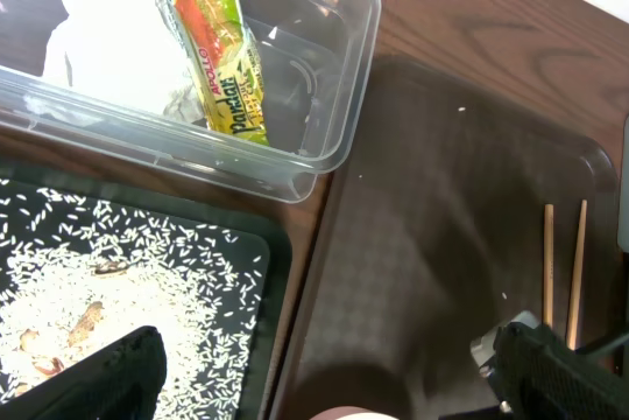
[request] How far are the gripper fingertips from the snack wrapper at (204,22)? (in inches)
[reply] The fingertips are 9.6 inches from the snack wrapper at (204,22).
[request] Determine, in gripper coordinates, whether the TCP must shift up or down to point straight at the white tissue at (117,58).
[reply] For pointing at the white tissue at (117,58), the required vertical shift in the gripper frame is up.
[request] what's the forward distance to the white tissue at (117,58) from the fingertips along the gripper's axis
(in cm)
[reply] Approx. 22.1 centimetres.
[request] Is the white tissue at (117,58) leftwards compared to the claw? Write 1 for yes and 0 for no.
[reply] 1
